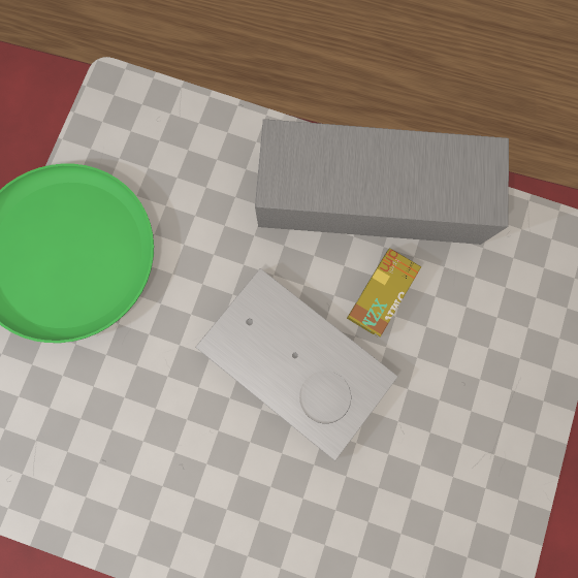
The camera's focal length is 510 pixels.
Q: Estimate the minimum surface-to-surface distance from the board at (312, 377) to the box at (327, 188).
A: 4.0 cm
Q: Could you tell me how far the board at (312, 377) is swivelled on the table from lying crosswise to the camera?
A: 38 deg
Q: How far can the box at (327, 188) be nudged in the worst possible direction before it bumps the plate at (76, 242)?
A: 9.1 cm
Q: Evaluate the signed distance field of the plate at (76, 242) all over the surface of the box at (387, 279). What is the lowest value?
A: 17.4 cm
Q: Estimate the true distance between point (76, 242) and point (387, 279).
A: 27.5 cm
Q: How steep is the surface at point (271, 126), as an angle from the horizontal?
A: 0 deg
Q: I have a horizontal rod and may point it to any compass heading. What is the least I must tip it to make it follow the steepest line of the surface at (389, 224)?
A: 90 deg
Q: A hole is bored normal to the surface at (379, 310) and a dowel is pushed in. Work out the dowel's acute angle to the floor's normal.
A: 0 deg
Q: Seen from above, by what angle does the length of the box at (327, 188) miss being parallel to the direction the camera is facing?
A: 90 deg
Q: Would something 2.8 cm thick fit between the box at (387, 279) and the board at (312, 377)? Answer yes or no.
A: no
